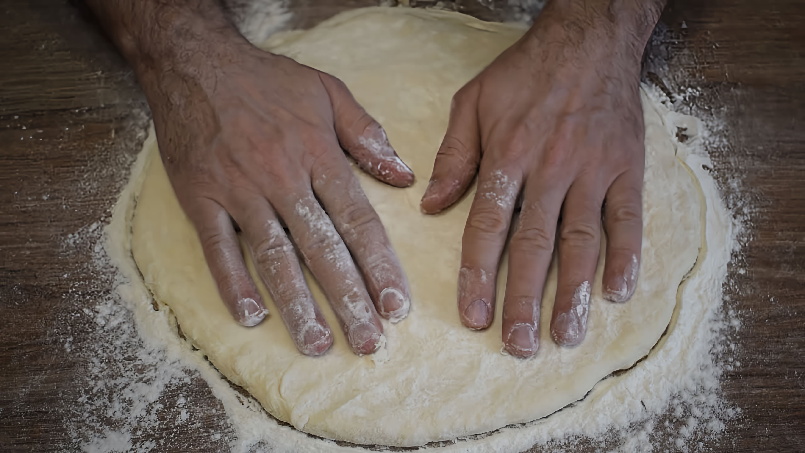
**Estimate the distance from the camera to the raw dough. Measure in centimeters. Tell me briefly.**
I'd estimate 31.4 cm.

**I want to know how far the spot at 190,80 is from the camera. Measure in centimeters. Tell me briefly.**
35.4 cm from the camera.

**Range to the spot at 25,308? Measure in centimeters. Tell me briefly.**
34.6 cm.

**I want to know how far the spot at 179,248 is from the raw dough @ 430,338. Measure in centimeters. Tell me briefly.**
About 14.0 cm.

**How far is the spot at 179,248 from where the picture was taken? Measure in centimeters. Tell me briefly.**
The camera is 34.4 cm from the spot at 179,248.

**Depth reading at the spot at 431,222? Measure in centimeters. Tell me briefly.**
34.0 cm.

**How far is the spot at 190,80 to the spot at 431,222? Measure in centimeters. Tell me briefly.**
It's about 15.1 cm.

